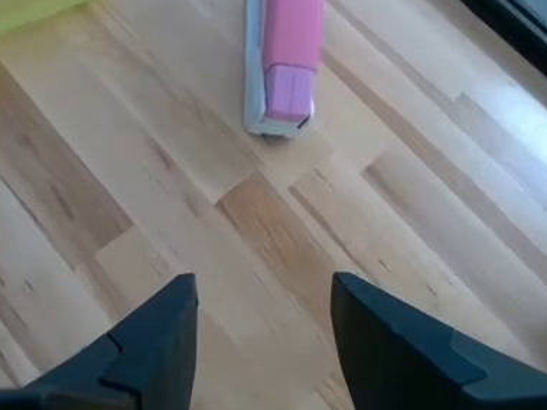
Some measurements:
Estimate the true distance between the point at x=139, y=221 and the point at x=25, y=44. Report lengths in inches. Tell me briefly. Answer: 5.4 in or so.
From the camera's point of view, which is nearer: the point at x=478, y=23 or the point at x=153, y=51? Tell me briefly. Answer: Pretty sure it's the point at x=153, y=51.
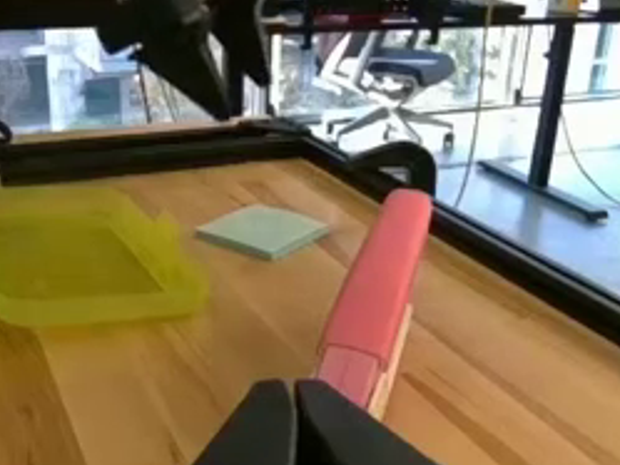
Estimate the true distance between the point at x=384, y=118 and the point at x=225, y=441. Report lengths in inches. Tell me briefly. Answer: 155.3 in or so.
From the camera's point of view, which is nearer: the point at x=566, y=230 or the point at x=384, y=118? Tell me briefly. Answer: Pretty sure it's the point at x=566, y=230.
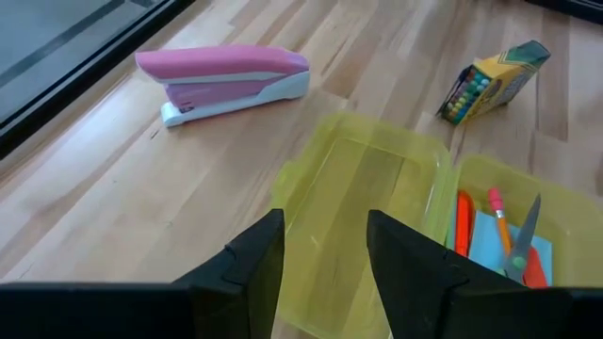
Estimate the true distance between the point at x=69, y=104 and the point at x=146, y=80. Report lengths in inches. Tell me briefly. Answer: 3.4 in or so.
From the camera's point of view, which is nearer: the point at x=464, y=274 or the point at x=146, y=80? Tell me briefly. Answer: Pretty sure it's the point at x=464, y=274.
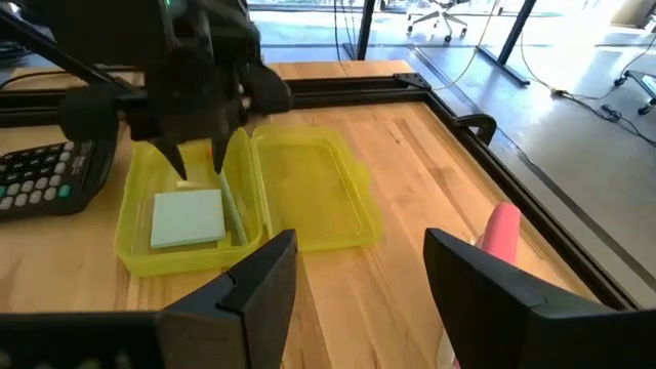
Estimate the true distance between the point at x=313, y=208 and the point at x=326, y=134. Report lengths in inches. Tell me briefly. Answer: 6.2 in or so.
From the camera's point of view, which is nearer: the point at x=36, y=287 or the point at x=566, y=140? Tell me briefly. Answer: Pretty sure it's the point at x=36, y=287.
